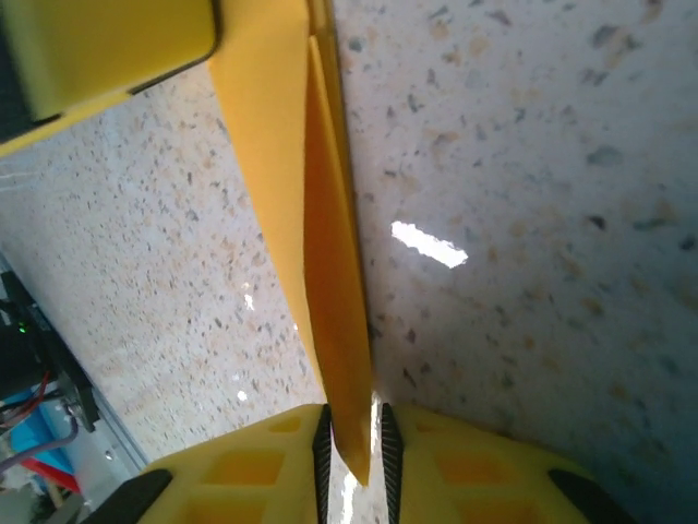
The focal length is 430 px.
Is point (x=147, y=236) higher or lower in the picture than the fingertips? higher
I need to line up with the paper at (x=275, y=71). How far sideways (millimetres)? 16 millimetres left
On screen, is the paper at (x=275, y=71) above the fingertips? yes
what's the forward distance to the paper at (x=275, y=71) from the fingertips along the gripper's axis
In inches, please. 0.8 inches
